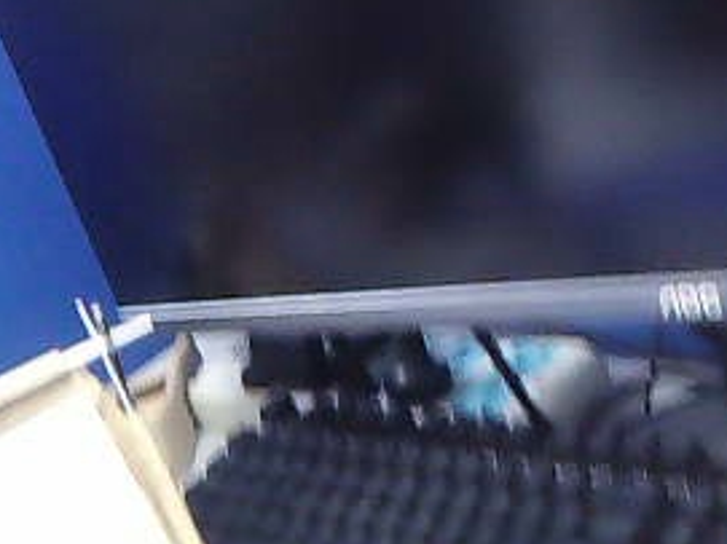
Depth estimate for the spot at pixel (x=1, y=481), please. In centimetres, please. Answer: ~57.4 cm
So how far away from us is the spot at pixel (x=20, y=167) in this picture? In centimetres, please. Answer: ~84.5 cm
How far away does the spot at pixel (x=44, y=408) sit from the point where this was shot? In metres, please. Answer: ~0.585 m
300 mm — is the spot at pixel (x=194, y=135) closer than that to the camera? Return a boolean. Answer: false
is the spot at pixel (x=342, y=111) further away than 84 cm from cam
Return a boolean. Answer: false
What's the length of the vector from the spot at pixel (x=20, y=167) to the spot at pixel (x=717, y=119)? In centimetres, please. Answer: ~55.7 cm
